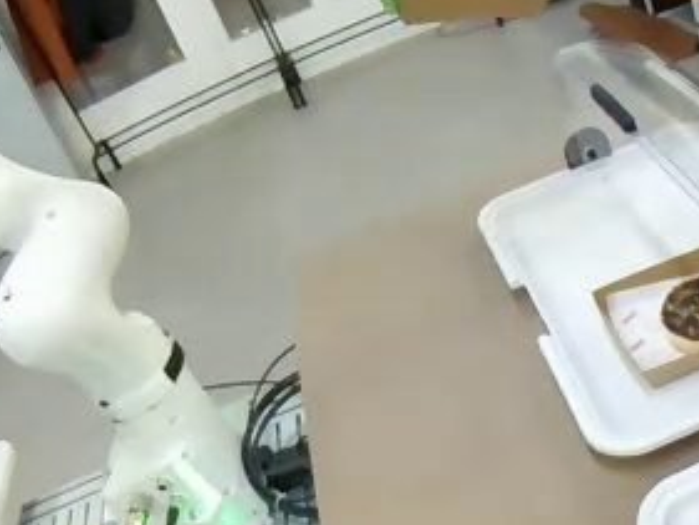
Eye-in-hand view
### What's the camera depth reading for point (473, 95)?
3.33 m

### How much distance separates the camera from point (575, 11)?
3.69 m

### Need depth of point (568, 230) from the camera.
0.97 m

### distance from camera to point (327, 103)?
3.83 m

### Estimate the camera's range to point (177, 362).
1.02 m

